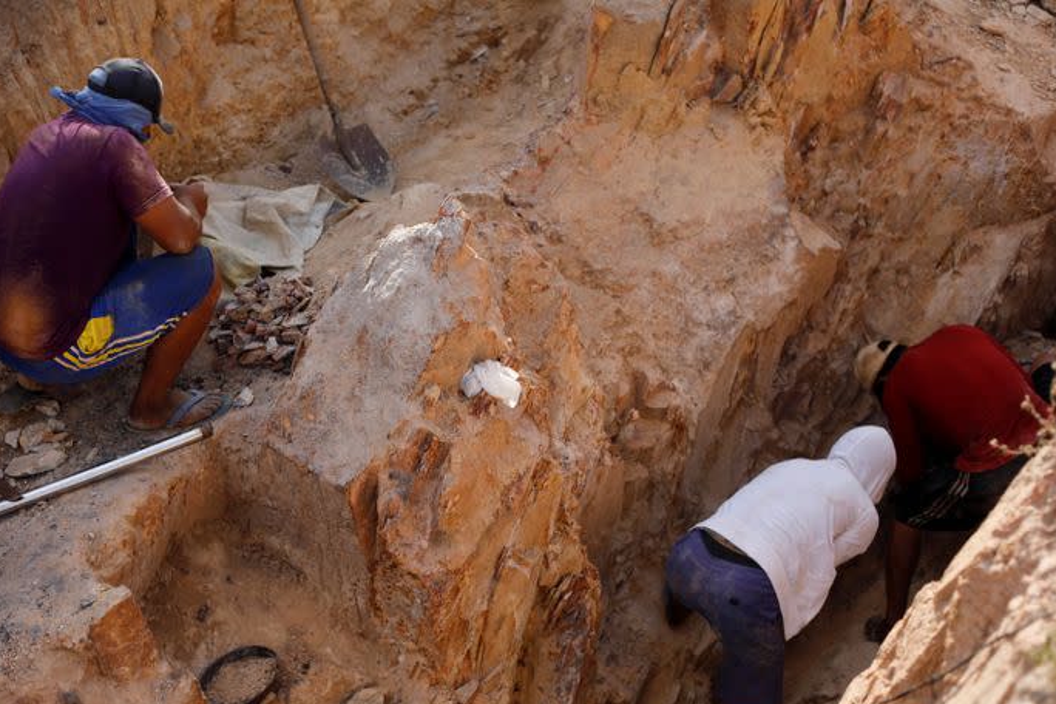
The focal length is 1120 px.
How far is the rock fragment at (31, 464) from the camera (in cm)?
353.7
